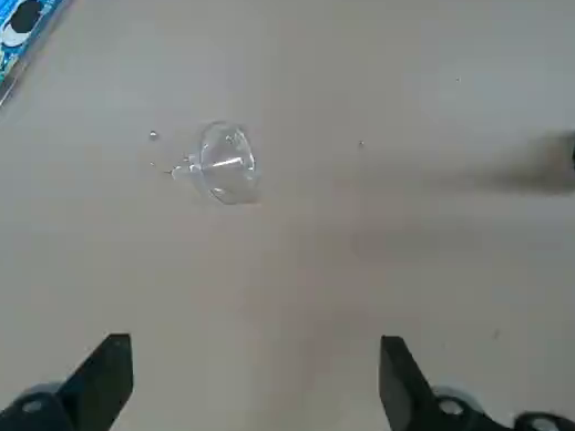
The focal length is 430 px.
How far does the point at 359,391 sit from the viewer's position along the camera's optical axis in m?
0.697

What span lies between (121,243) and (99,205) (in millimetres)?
64

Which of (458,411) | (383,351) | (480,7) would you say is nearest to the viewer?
(458,411)

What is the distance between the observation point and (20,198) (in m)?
0.621

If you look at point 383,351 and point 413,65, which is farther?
point 413,65

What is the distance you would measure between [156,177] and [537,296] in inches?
23.87

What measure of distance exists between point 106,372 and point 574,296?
0.744 metres

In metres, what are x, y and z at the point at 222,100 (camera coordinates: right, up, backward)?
(-0.092, 0.162, -0.600)

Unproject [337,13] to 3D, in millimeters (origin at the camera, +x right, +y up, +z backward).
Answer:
(68, 276, -580)

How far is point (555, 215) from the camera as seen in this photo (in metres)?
0.644

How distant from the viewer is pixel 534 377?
2.285ft

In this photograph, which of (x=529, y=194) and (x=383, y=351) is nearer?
(x=383, y=351)

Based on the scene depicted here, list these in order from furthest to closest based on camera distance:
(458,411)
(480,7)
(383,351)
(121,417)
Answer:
(121,417), (480,7), (383,351), (458,411)

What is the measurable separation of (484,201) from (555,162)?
0.379ft

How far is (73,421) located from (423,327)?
2.101 feet

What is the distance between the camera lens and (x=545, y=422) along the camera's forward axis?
92 millimetres

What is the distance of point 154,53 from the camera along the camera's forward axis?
1.919ft

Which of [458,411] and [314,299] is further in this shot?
[314,299]

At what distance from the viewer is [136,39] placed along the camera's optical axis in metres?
0.581

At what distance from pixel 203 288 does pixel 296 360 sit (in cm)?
18.6

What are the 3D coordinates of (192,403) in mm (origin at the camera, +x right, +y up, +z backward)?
(-154, -303, -695)

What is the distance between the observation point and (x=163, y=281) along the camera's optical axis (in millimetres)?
652

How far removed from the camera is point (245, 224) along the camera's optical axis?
2.091 feet
